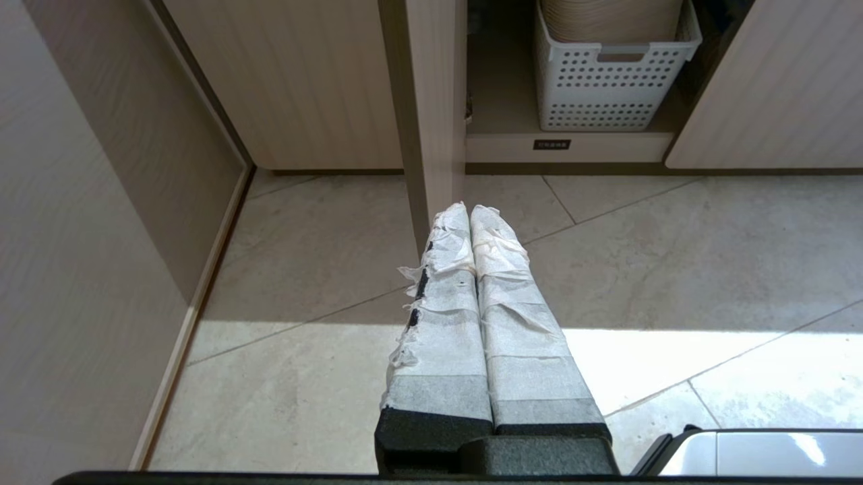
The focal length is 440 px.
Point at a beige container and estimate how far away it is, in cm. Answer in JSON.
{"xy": [582, 21], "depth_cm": 71.5}
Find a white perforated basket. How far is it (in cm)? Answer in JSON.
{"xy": [601, 93], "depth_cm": 81.1}
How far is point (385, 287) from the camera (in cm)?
80.4
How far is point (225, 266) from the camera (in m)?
0.848
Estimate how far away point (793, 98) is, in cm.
71.2
